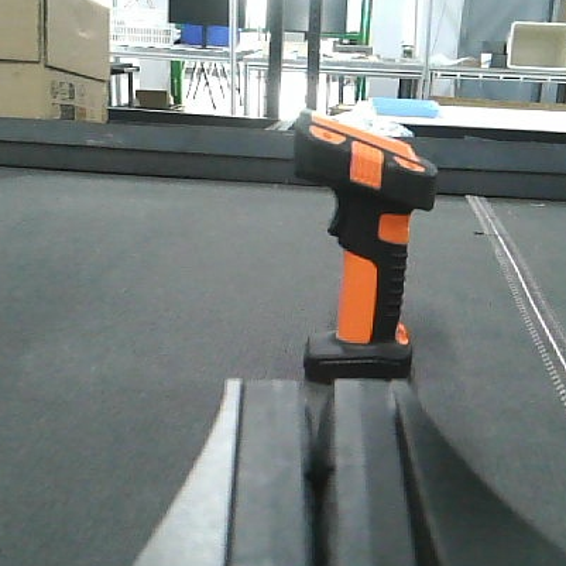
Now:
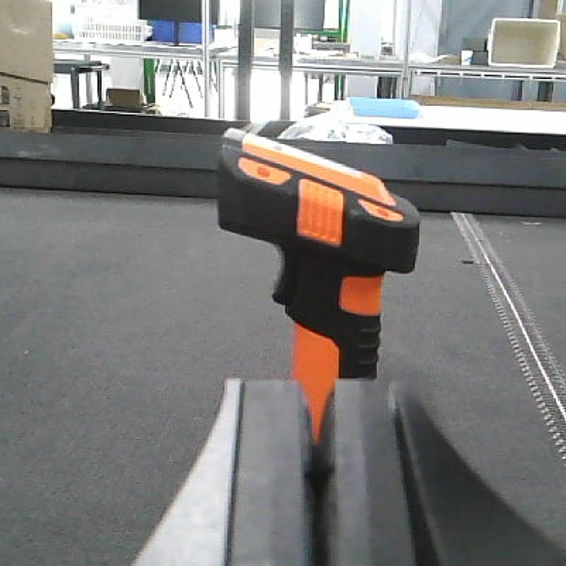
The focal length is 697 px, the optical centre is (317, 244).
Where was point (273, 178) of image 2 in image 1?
[333, 140]
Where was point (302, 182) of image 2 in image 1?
[354, 143]
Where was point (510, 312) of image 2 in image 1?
[512, 270]
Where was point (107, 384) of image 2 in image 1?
[190, 312]
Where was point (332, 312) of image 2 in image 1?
[372, 241]
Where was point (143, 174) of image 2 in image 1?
[194, 160]
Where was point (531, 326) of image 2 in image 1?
[529, 280]
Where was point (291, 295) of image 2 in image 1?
[342, 228]
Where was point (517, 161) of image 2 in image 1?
[525, 150]
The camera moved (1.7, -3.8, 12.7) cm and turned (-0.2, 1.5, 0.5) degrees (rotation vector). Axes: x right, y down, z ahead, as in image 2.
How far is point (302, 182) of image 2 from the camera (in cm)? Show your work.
In image 1: (354, 143)
Lens distortion: small
With the camera's turn undone = (354, 143) rotated by (0.2, -1.5, -0.5) degrees = (335, 140)
Disparity in y = 140 - 182 = -42 px
Pixels from centre = 140 - 244 = -104 px
Depth = (focal length × move down - pixels from centre × move ahead) / disparity = (697 × (-3.8) - (-104) × 12.7) / (-42) = (-2648.6 - (-1320.8)) / (-42) = -1327.8 / (-42) = 31.6 cm
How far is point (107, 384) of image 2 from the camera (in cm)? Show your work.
In image 1: (190, 312)
Lens distortion: small
With the camera's turn undone = (190, 312) rotated by (0.2, -1.5, -0.5) degrees = (172, 311)
Disparity in y = 311 - 384 = -73 px
Pixels from centre = 311 - 244 = 67 px
Depth = (focal length × move down - pixels from centre × move ahead) / disparity = (697 × (-3.8) - 67 × 12.7) / (-73) = (-2648.6 - 850.9) / (-73) = -3499.5 / (-73) = 47.9 cm
